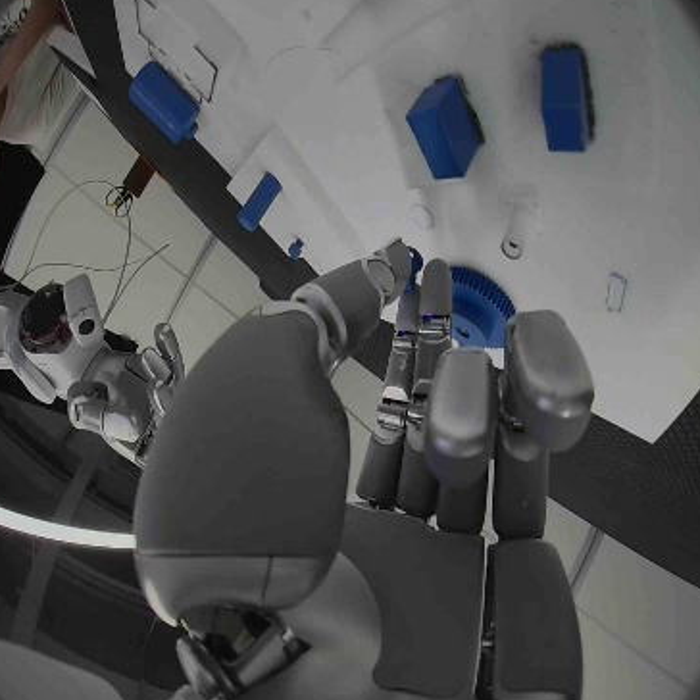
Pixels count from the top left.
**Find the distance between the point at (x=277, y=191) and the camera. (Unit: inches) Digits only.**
7.2

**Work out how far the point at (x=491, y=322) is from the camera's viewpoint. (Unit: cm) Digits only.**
14.7

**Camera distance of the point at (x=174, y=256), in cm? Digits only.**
157.9

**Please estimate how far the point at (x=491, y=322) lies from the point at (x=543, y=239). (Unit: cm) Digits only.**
6.1

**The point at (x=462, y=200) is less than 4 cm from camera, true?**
Nope

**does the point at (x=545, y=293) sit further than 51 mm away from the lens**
Yep

